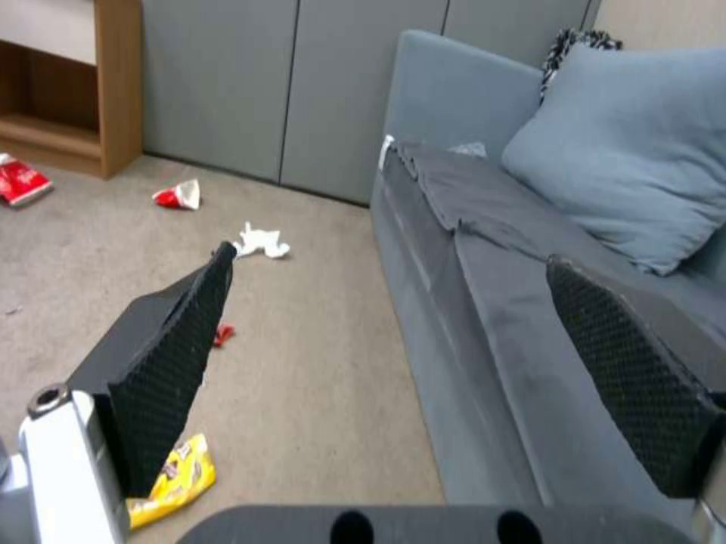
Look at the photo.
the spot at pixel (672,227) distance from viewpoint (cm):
74.0
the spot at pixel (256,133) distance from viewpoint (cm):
148.1
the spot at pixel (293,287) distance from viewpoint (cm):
98.7
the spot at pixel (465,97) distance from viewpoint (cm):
133.4
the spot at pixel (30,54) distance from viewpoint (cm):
125.5
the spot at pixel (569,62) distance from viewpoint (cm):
118.6
